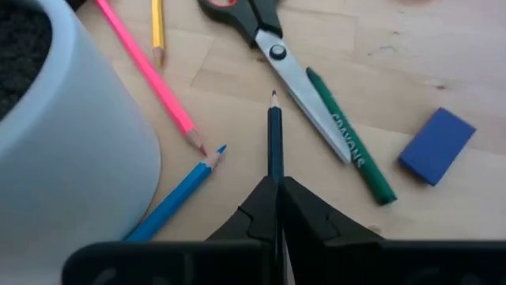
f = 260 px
[request] Find the gripper displacement, left-right and up-down in the camera view, that aligns it with the small blue block eraser. Round it.
[reply] 8 cm to the right, then 1 cm up
[request] Find the gripper displacement, left-right and up-down in the camera view, that aligns it with the pink pencil at (150, 71). Round it.
[reply] 8 cm to the left, then 4 cm up
[request] Find the gripper displacement, left-right and up-down in the camera view, that aligns it with the light blue pencil at (178, 194). Round it.
[reply] 5 cm to the left, then 1 cm down
[request] Find the gripper displacement, left-right and up-down in the camera view, that aligns it with the white round pot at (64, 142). Round it.
[reply] 6 cm to the left, then 3 cm up
[request] Find the gripper displacement, left-right and up-down in the camera view, that aligns it with the green crayon. Round it.
[reply] 4 cm to the right, then 1 cm up
[request] distance from fingertips to the dark blue pencil at (275, 135)? Round it.
[reply] Approx. 3 cm
